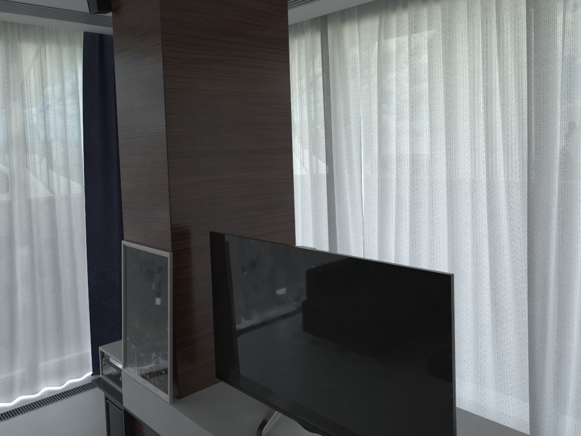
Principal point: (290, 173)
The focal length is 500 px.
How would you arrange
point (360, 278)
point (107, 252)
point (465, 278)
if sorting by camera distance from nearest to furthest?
point (360, 278) → point (465, 278) → point (107, 252)

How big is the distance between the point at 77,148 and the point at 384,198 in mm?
2230

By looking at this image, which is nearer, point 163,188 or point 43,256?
point 163,188

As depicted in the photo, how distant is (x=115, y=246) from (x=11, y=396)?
46.5 inches

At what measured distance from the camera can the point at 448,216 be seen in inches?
114

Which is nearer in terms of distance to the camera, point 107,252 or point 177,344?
point 177,344

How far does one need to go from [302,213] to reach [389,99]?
3.73 feet

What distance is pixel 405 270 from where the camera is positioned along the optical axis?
5.13 feet

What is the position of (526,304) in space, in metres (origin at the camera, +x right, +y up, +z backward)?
(1.24, -0.69, -2.64)

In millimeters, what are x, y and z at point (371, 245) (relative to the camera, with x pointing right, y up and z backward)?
(546, -488, -3385)

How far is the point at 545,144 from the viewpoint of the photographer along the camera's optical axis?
250 cm

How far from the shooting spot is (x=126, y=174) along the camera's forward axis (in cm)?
261

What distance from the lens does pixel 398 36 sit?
3104 mm

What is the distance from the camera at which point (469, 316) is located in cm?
292

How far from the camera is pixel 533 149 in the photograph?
2.53m

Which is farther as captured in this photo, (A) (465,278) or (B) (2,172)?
(B) (2,172)

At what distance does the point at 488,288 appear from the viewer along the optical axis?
2.82 m

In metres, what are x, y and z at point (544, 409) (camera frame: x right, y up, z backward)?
(1.31, -1.22, -2.59)

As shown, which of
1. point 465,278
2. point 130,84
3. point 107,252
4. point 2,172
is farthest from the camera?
point 107,252

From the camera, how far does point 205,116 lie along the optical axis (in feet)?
7.97

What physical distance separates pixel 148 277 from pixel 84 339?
67.5 inches

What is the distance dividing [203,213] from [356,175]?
135 cm

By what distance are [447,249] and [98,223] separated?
2.51m
